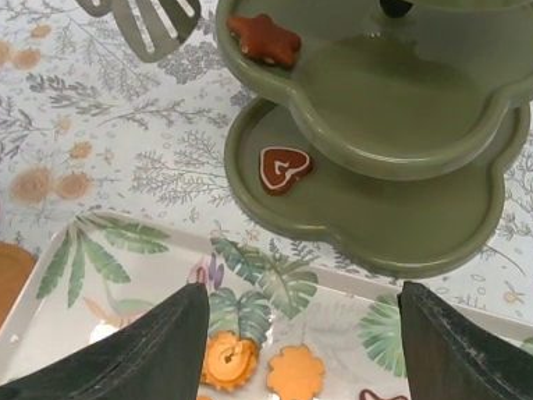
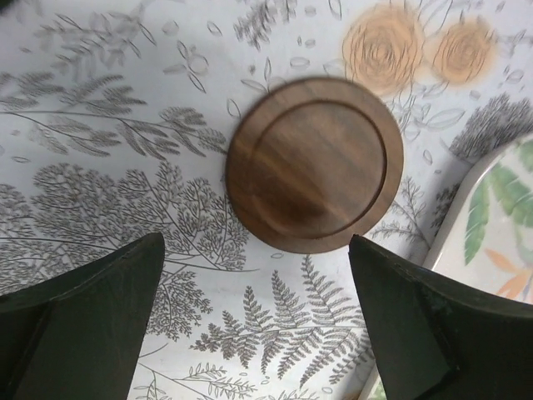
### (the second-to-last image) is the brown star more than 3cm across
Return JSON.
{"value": true}

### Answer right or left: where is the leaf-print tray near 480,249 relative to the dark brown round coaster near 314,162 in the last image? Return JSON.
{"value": "right"}

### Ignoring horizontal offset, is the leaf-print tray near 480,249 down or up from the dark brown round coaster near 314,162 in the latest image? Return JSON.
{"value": "down"}

